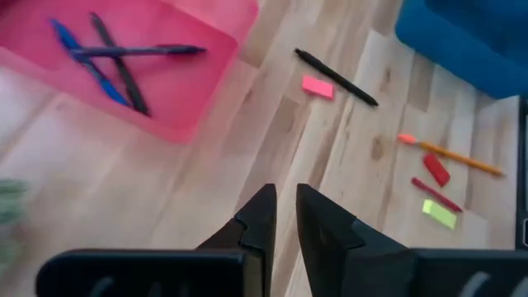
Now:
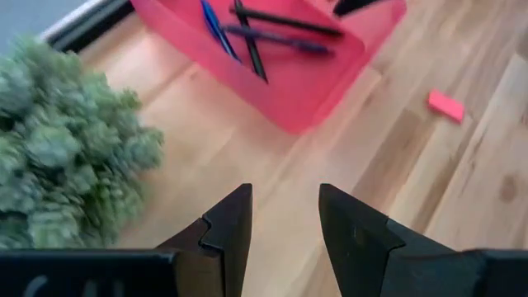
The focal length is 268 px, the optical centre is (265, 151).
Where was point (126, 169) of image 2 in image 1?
out of view
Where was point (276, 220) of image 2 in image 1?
[177, 230]
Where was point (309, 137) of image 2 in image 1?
[196, 143]
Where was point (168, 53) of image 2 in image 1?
[23, 86]
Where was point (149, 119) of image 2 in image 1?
[16, 163]
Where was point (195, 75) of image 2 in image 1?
[62, 104]
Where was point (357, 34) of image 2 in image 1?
[226, 30]
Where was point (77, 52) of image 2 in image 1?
out of view
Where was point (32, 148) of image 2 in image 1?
out of view
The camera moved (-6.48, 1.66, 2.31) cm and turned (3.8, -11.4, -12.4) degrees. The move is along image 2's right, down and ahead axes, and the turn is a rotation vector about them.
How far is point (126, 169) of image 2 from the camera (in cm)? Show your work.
Same point in image 1: out of view, so can't triangulate
Depth by eye: about 16.5 cm
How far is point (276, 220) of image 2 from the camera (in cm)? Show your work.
Same point in image 1: (177, 230)
Lens distortion: small
Without the rotation = (177, 230) rotated by (-3.8, 11.4, 12.4) degrees = (216, 231)
Disparity in x = 216 - 276 = -60 px
Pixels from centre = 216 - 265 = -49 px
Depth = (focal length * move right - pixels from centre * move ahead) / disparity = (268 * (-6.48) - (-49) * 2.31) / (-60) = (-1736.64 - (-113.19)) / (-60) = -1623.45 / (-60) = 27.1 cm
